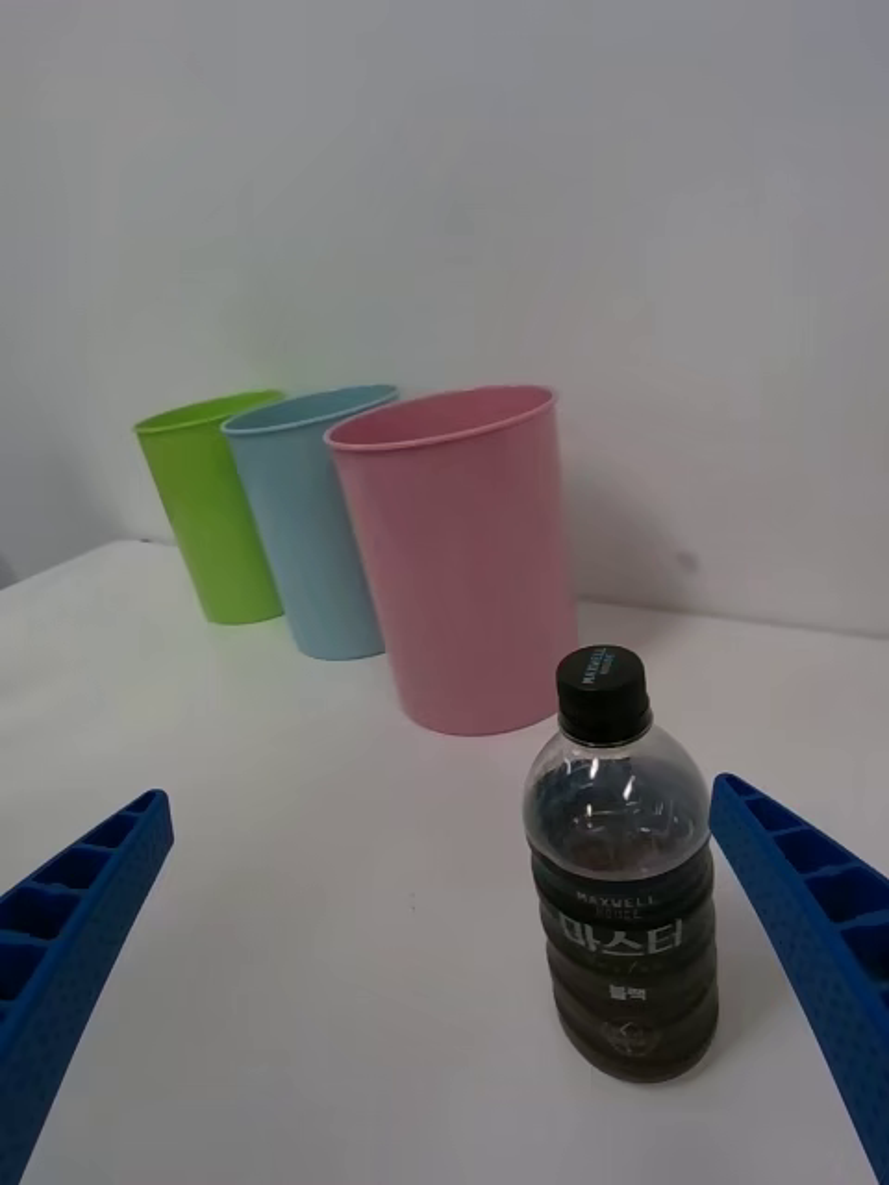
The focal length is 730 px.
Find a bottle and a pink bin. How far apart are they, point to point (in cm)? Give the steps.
Bottle: pixel (621, 889), depth ≈ 24.5 cm
Pink bin: pixel (465, 556), depth ≈ 46.9 cm
Difference in the image plane ≈ 13.3 cm
Depth difference = 46.9 − 24.5 = 22.4 cm
Total distance = √(difference in the image plane² + depth difference²) = √(13.3² + 22.4²) = 26.1 cm
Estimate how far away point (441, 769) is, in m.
0.502
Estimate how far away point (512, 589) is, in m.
0.486
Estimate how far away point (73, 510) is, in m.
1.269
